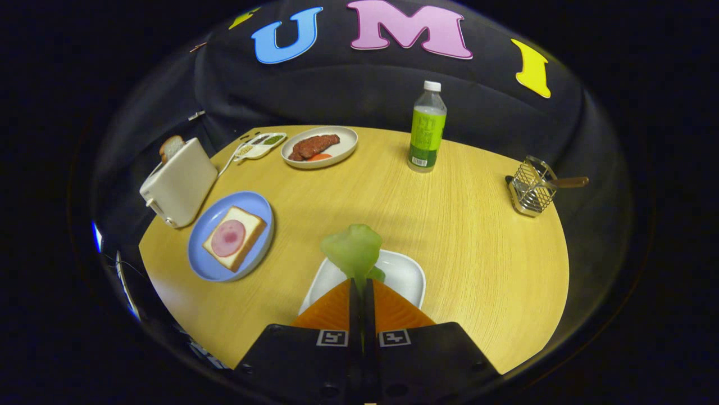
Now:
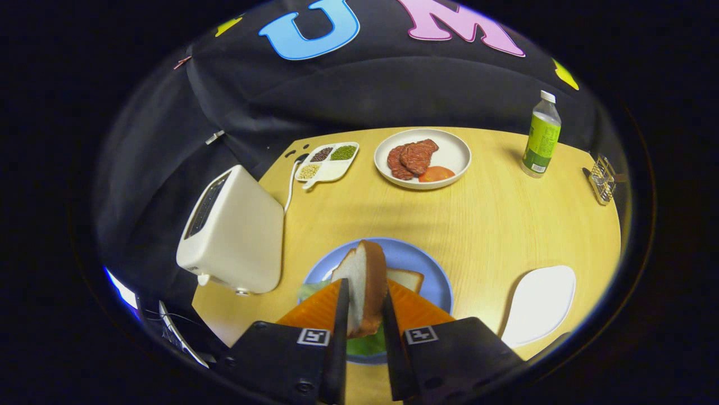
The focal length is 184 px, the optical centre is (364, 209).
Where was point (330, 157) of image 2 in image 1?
[263, 142]
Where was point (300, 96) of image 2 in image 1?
[263, 92]
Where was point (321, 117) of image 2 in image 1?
[275, 110]
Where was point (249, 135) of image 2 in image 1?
[222, 118]
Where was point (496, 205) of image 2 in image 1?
[354, 185]
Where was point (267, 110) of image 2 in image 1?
[240, 99]
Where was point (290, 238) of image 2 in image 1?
[212, 194]
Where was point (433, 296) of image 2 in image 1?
[260, 242]
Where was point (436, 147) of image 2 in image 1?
[336, 141]
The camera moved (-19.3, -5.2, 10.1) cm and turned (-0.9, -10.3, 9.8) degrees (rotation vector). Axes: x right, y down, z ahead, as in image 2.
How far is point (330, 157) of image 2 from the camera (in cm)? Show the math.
Same point in image 1: (263, 142)
Lens distortion: too large to triangulate
Estimated depth ≈ 46.0 cm
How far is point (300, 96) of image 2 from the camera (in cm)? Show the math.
Same point in image 1: (263, 92)
Lens distortion: too large to triangulate
Estimated depth ≈ 50.5 cm
